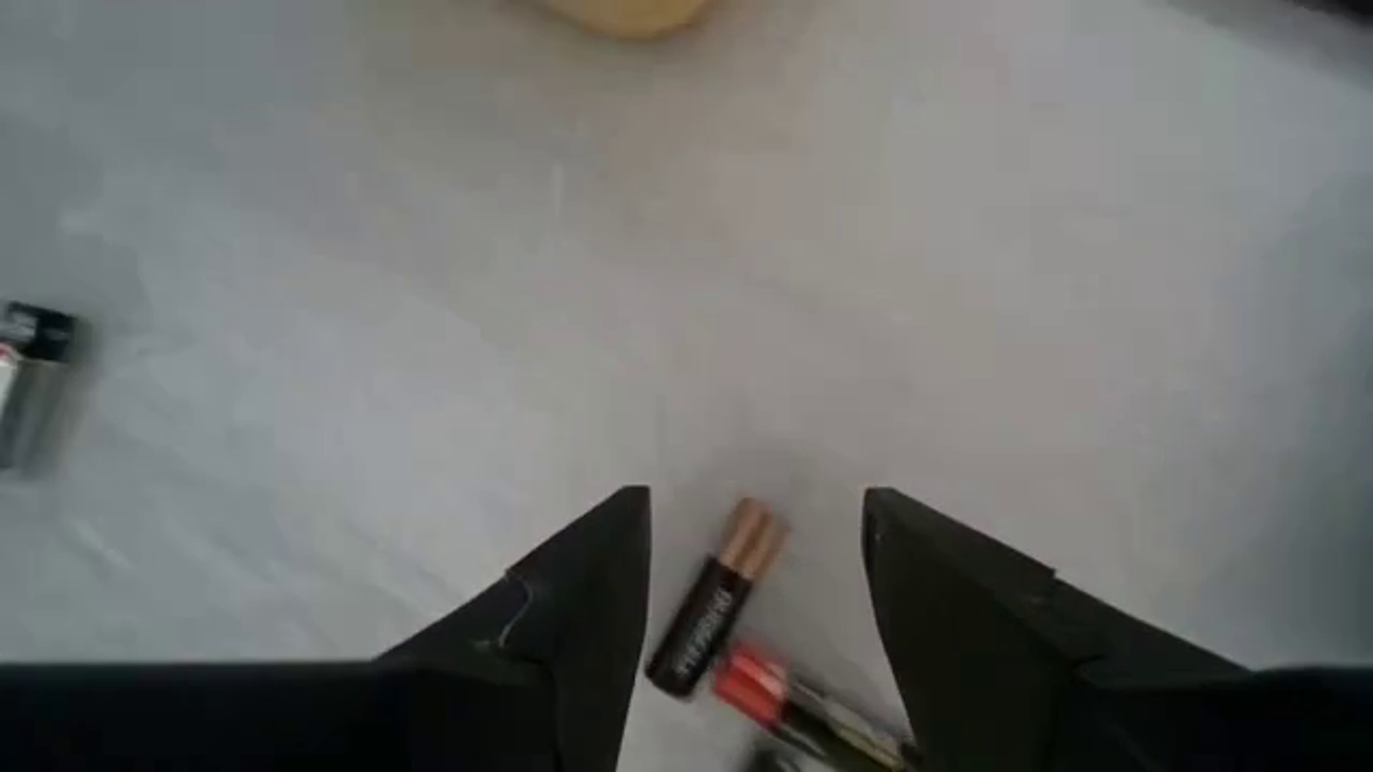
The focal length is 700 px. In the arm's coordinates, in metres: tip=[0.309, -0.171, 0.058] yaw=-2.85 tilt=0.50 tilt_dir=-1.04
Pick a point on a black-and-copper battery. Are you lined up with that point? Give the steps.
Black-and-copper battery: pixel (713, 597)
Spot straight below the gripper: (768, 498)
Gap right in the picture ≈ -0.012 m
Gap up in the picture ≈ -0.023 m
Picture right, in the arm's axes = (cos(yaw), sin(yaw)) = (cos(-2.85), sin(-2.85)) = (-0.958, -0.287)
Picture up, in the arm's axes = (-sin(yaw), cos(yaw)) = (0.287, -0.958)
Move = gap right × picture right + gap up × picture up = -0.012 × (-0.958, -0.287) + (-0.023) × (0.287, -0.958) = (0.005, 0.025) m
Target = tip + move = (0.309, -0.171) + (0.005, 0.025) = (0.314, -0.146) m
Distance to move = √(0.005² + 0.025²) = 0.025 m
Lined up (within 0.02 m)? 0.025 ≥ 0.02, so no
